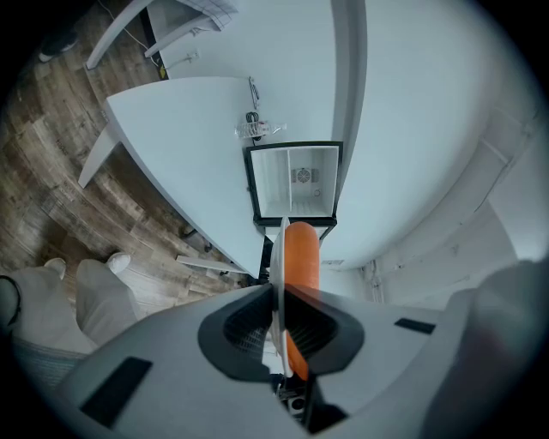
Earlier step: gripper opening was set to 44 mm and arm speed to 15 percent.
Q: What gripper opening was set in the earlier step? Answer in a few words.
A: 44 mm
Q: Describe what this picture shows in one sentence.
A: A fisheye view from a gripper with black fingers holding a thin pale item and a rounded orange object, with a bin, a white table and a wooden floor beyond.
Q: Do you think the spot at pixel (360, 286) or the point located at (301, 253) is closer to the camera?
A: The point located at (301, 253) is nearer the lens.
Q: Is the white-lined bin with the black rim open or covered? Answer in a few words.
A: Open at the top
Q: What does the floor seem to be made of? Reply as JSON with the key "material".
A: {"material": "wood or wood-look planks"}
